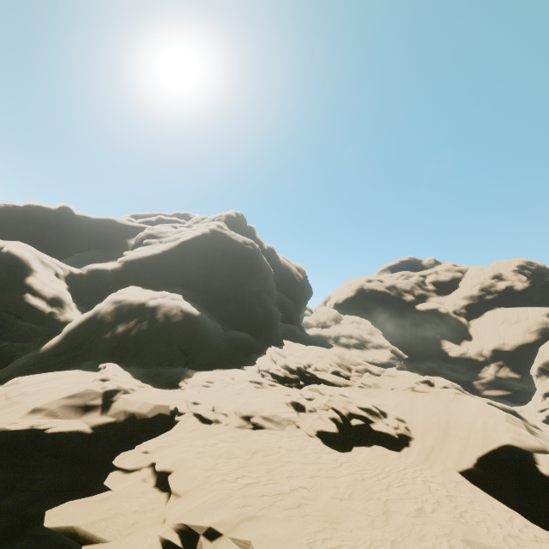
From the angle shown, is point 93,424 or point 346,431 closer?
point 346,431

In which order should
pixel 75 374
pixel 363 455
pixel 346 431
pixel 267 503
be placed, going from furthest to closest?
pixel 75 374 > pixel 346 431 > pixel 363 455 > pixel 267 503

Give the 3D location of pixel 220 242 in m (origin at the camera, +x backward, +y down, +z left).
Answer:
(-43.19, -5.06, 8.44)

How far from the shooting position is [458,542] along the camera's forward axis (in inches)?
199

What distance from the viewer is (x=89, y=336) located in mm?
22641

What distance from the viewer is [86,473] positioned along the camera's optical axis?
45.8ft

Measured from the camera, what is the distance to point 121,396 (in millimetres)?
16000

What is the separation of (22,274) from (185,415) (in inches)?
776

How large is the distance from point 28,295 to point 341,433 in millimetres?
24650

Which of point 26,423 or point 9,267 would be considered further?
point 9,267

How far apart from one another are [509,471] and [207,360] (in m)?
23.5

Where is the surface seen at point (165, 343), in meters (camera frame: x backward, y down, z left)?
(-23.95, 6.03, 9.54)

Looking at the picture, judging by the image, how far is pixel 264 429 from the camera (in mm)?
12422

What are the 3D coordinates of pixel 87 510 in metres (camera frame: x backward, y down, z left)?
(-5.82, 5.01, 3.98)

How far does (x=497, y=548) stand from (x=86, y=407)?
57.8 feet

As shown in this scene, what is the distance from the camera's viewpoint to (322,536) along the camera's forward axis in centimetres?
485

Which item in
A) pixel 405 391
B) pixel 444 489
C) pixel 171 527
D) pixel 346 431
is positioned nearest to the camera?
pixel 171 527

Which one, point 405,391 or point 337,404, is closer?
point 337,404

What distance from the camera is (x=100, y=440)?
13.9 meters

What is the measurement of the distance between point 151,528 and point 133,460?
3.86m

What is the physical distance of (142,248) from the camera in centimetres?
3859

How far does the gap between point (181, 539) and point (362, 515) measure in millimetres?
3775

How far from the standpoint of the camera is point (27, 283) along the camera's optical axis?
885 inches
